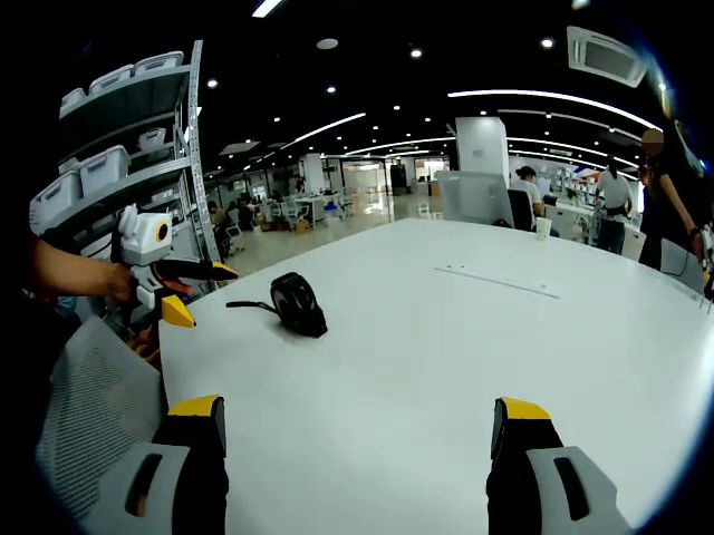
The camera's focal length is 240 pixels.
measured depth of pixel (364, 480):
5.7 in
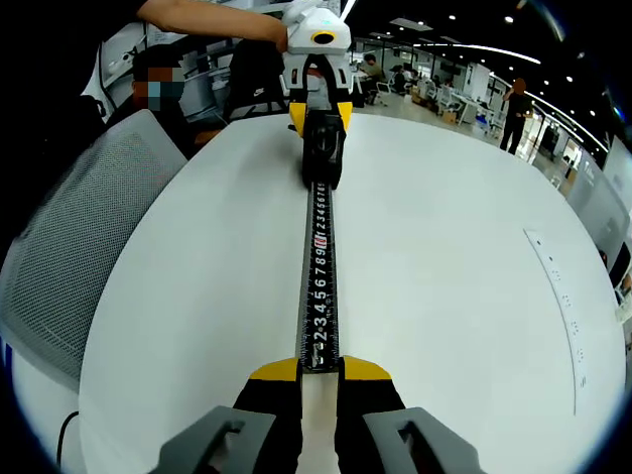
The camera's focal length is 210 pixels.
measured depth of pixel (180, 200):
10.3 in
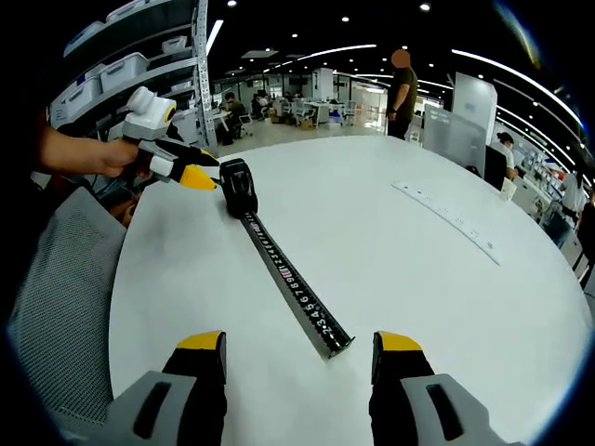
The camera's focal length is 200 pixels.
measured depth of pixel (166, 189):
17.5 in
